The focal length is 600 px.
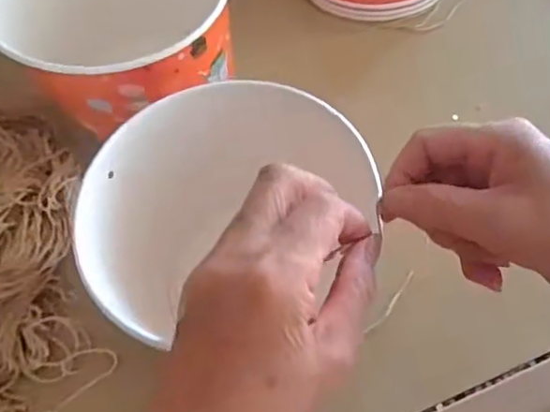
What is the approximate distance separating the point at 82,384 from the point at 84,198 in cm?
15.4

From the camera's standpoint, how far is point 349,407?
1.576 feet

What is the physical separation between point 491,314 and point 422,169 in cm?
22.1

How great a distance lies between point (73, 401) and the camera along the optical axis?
437 millimetres

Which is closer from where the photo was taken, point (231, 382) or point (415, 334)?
point (231, 382)

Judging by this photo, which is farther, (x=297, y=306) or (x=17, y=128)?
(x=17, y=128)

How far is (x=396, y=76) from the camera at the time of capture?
632 millimetres

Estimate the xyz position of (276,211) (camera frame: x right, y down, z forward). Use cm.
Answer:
(0.3, 0.2, 26.3)

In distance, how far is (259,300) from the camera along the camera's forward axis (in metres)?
0.236

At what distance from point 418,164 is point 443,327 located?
0.228m

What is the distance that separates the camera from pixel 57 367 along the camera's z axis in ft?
1.443

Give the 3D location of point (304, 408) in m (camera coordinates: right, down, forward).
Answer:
(0.014, 0.080, 0.244)

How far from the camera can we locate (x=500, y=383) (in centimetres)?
40.4

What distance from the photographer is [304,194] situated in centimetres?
27.6

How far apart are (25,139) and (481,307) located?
373 millimetres

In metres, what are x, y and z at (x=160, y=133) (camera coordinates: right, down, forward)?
(-0.064, -0.044, 0.377)

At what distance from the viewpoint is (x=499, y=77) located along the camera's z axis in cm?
54.8

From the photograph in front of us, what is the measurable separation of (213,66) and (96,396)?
0.238 meters

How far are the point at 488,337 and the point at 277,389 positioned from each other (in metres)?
0.279

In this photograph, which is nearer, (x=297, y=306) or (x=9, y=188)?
(x=297, y=306)

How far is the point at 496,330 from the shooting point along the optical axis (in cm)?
45.5
